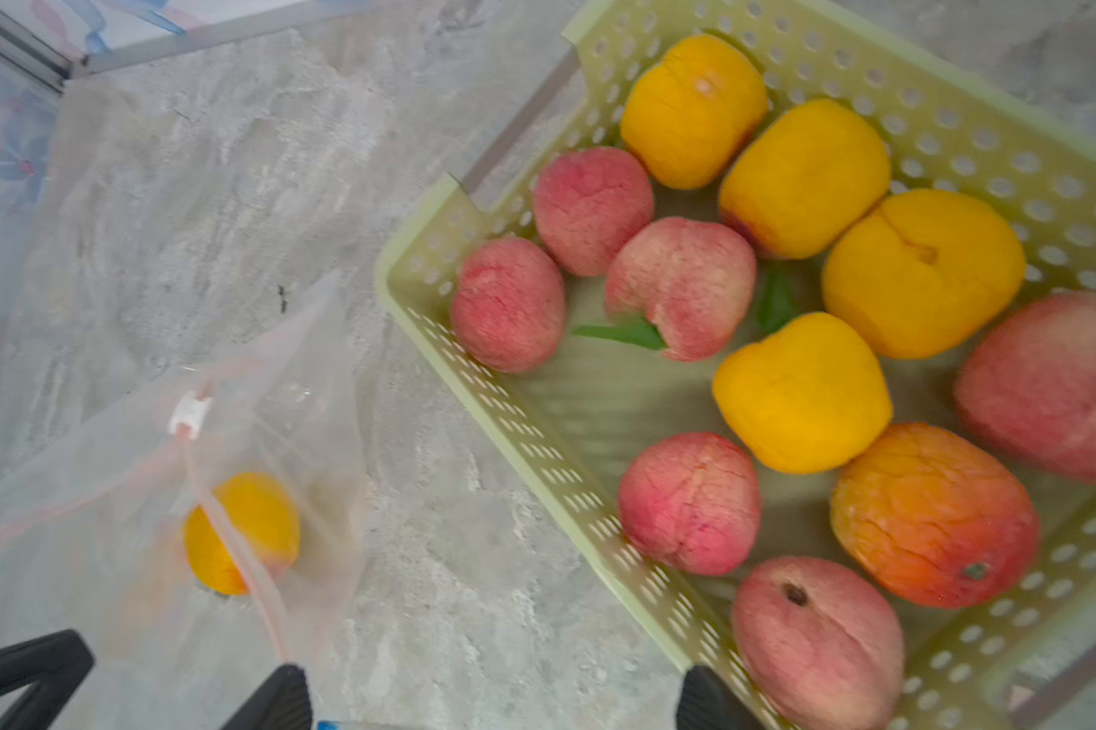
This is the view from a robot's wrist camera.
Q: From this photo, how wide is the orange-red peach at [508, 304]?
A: About 5.9 cm.
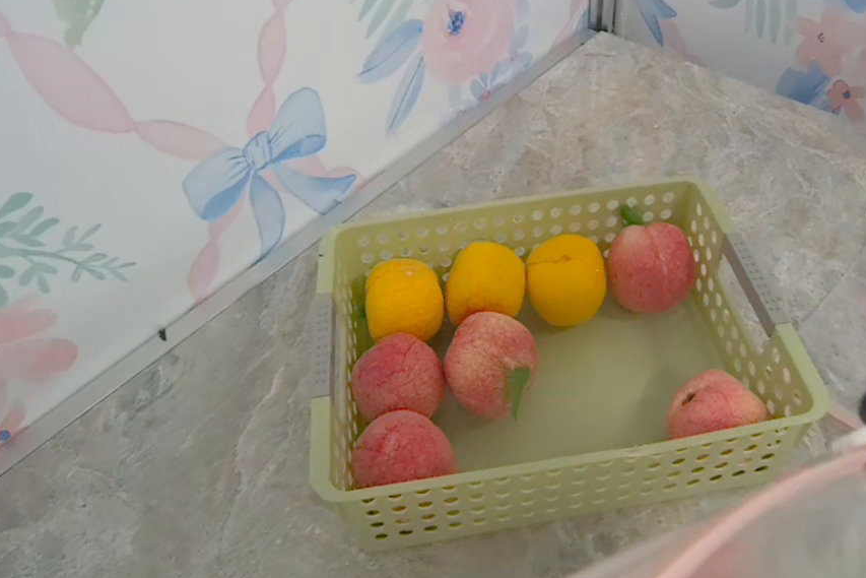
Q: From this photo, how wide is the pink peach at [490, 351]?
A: About 5.7 cm.
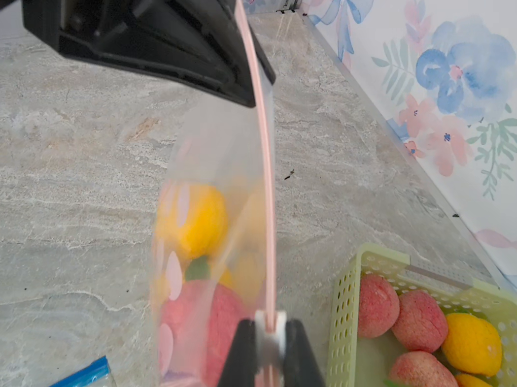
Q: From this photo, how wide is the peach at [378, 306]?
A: About 4.8 cm.
